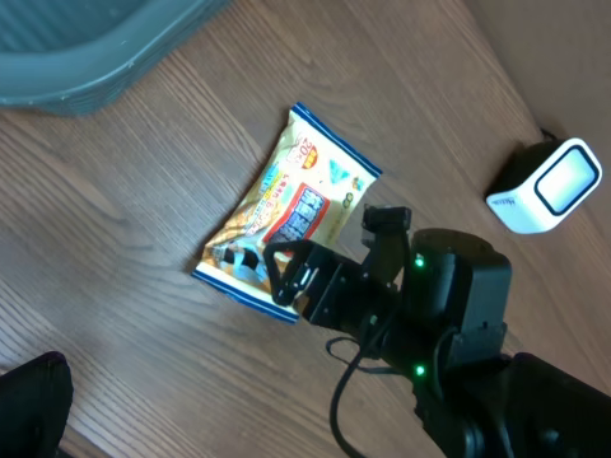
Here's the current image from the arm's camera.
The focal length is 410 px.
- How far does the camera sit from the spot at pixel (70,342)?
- About 39.4 cm
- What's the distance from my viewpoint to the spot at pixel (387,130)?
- About 54.5 cm
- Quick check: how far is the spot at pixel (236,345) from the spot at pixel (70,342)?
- About 17.1 cm
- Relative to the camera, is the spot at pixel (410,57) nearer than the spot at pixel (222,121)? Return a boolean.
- False
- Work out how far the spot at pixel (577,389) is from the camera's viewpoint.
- About 7.5 cm
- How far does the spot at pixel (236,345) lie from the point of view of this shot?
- About 46.6 cm
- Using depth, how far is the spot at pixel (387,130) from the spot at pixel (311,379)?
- About 33.1 cm
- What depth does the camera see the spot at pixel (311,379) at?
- About 50.8 cm
